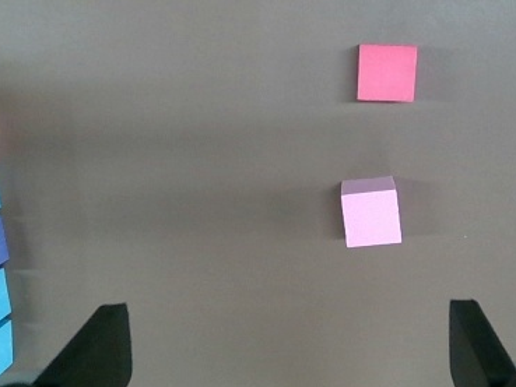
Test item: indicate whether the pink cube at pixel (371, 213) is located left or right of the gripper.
Right
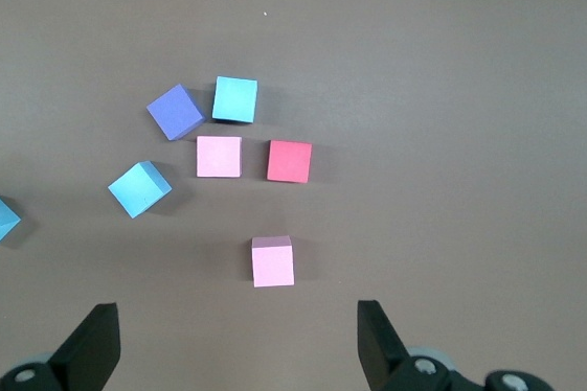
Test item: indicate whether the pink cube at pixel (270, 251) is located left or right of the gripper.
Right
